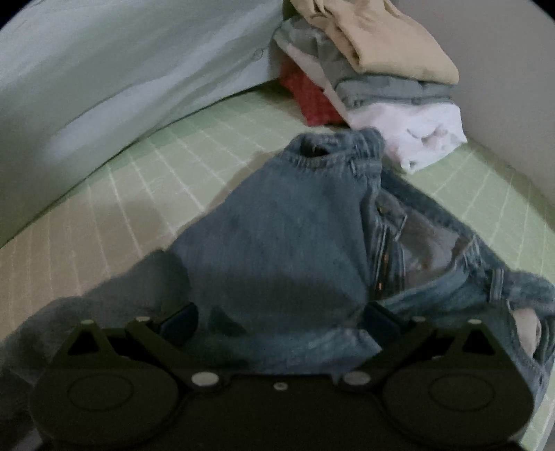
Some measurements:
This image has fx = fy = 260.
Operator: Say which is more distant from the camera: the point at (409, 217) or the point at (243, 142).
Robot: The point at (243, 142).
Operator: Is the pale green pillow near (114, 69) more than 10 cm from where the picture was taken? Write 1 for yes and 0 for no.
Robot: 1
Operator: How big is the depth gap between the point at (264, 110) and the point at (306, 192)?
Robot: 19.5 cm.
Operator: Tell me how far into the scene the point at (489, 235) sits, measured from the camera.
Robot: Its depth is about 23.4 cm.
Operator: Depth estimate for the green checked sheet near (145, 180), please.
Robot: About 28.1 cm.
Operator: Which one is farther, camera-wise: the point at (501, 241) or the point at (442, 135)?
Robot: The point at (442, 135), I'd say.
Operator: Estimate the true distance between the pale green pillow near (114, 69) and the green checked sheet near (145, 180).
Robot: Around 15.6 cm, point to point.
